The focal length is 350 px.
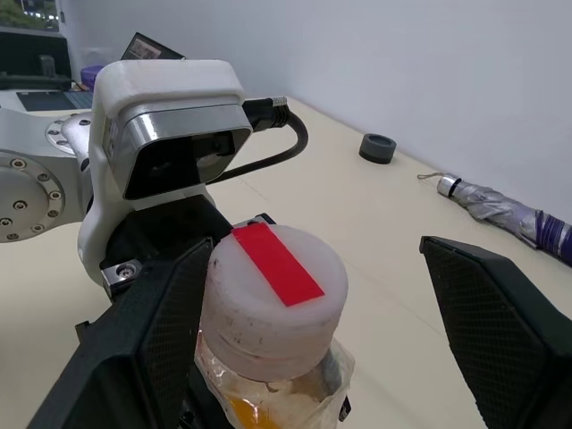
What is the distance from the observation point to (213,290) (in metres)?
0.097

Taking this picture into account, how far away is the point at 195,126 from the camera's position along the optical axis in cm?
11.1

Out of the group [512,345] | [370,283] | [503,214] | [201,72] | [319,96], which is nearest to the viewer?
[512,345]

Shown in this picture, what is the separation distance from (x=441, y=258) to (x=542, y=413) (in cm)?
3.9

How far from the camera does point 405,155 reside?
2.399ft

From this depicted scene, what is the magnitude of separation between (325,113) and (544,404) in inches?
33.70

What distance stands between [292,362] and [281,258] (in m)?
0.029

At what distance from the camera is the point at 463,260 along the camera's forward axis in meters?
0.082

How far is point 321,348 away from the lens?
0.099m

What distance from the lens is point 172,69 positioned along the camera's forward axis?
113 millimetres

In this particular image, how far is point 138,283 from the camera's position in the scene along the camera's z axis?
0.071 meters

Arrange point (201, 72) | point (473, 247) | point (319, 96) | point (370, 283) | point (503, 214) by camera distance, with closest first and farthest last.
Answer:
point (473, 247)
point (201, 72)
point (370, 283)
point (503, 214)
point (319, 96)

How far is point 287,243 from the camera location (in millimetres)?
108

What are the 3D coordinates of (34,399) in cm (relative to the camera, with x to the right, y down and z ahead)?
(-15.4, 11.5, 21.9)

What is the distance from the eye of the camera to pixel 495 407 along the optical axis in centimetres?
7.0

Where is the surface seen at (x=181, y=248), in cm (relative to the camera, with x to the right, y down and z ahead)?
(-2.4, 0.8, 8.4)

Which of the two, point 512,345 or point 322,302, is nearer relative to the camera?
point 512,345

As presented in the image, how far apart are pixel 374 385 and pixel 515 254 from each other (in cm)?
33.9

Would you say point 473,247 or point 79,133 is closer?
point 473,247

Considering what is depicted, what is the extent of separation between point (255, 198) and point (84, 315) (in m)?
0.253

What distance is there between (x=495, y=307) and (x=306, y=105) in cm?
88.6

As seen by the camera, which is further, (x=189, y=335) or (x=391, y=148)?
(x=391, y=148)

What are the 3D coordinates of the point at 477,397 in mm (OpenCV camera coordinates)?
(43, 40, 76)
